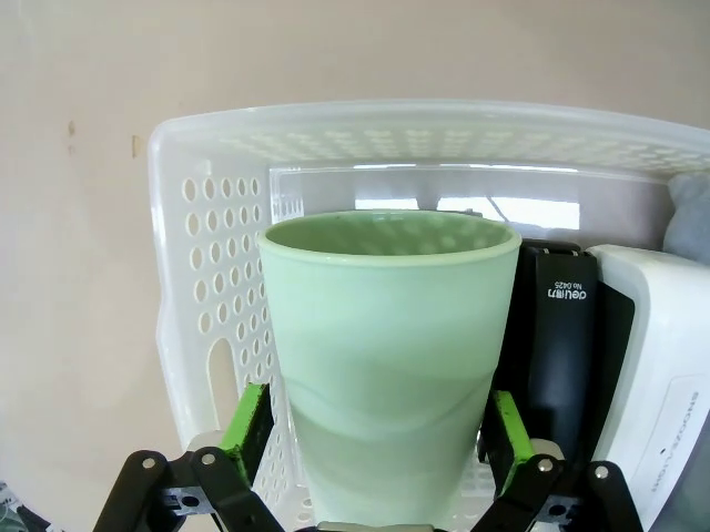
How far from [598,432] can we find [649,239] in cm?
10.1

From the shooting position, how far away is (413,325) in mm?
91

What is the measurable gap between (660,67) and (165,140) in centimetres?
22.5

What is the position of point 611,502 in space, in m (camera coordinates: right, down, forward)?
(0.061, 0.054, 0.071)

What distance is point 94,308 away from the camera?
0.744 ft

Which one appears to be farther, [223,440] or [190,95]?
[190,95]

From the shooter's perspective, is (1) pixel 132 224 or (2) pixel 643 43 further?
(1) pixel 132 224

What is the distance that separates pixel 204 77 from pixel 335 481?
0.638ft

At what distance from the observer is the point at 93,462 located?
27.0cm

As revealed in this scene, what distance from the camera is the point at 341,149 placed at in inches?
5.85

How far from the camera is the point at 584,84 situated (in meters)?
0.152

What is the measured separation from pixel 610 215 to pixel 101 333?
1.008 feet

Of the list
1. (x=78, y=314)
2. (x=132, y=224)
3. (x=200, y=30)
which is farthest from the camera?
(x=78, y=314)

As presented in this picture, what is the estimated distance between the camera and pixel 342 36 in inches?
6.53

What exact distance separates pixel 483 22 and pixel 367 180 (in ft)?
0.311

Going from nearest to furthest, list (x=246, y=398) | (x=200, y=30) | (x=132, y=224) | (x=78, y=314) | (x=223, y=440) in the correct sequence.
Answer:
(x=223, y=440)
(x=246, y=398)
(x=200, y=30)
(x=132, y=224)
(x=78, y=314)

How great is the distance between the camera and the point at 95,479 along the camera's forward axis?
0.277 meters

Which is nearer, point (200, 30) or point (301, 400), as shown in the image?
point (301, 400)

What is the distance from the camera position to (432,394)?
0.099m

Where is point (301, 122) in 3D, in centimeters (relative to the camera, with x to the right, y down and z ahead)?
(-1.6, -4.5, 11.1)

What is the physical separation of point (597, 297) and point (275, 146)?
0.137 m

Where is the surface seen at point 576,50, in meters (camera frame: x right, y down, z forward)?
(0.104, -0.106, 0.148)

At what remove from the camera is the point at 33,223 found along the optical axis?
0.222m
